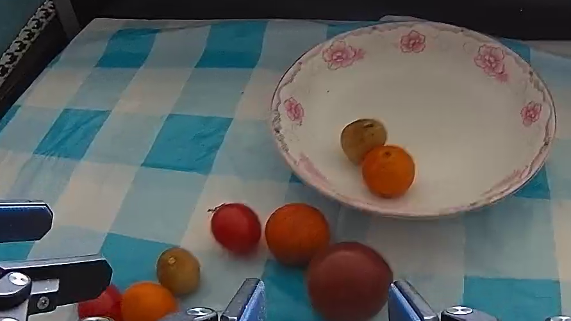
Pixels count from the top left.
Find the true width of the glossy red fruit near (235, 222).
Approx. 3 centimetres.

which one closer to camera, the glossy red fruit near (235, 222) or the white bowl?
The glossy red fruit.

What's the distance to the dull olive-brown fruit near (359, 136) from the camera position?
Approx. 29 centimetres.

